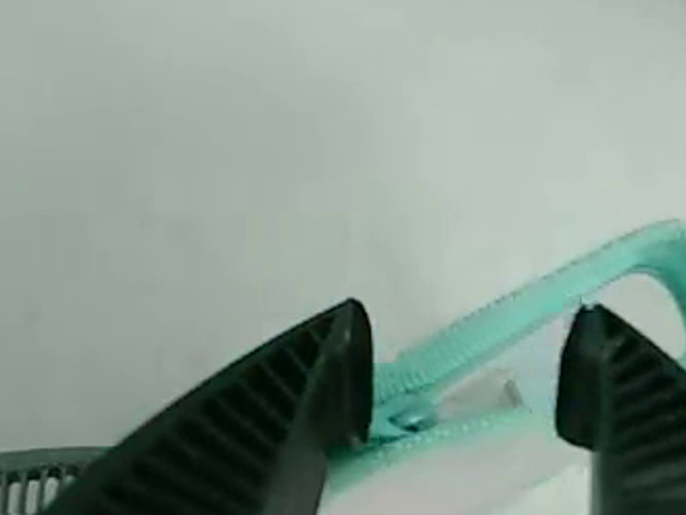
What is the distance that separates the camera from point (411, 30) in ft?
1.18

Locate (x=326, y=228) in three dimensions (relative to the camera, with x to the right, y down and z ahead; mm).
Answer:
(-6, -10, 327)

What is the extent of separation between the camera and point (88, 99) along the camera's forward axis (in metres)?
0.34

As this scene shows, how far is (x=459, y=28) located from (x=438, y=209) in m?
0.08

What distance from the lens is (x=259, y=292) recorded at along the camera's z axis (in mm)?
317

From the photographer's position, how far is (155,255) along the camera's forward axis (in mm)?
320

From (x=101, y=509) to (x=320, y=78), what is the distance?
0.885 ft

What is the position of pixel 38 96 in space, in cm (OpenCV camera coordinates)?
(-10.8, -5.7, 33.8)

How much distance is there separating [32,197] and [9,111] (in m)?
0.04

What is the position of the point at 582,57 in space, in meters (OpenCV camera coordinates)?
(0.093, -0.077, 0.358)

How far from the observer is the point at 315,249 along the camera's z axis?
0.32m

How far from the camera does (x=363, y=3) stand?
1.187 ft

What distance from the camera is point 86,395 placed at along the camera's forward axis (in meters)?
0.30

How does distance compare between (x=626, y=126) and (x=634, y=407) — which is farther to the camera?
(x=626, y=126)

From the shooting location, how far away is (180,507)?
0.10m

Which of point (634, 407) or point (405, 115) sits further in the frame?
point (405, 115)

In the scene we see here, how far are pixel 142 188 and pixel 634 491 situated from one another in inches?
10.10

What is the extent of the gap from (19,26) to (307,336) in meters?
0.26

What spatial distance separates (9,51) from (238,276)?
121mm

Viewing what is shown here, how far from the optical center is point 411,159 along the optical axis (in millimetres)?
338

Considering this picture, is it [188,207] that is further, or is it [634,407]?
[188,207]
